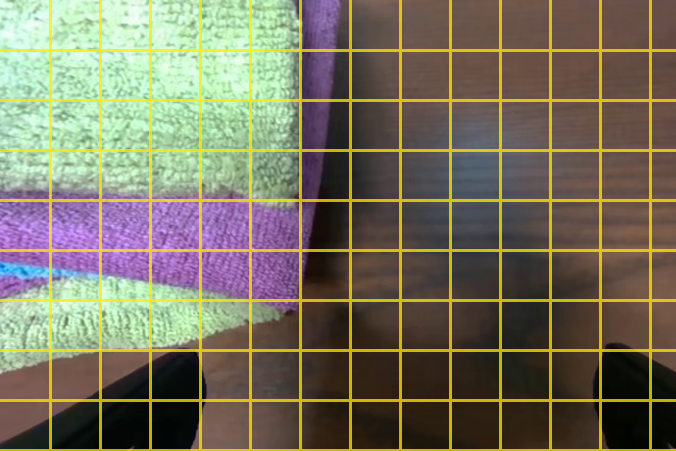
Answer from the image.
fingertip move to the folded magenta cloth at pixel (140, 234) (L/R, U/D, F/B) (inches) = left by 2.9; up by 0.5; forward by 1.5
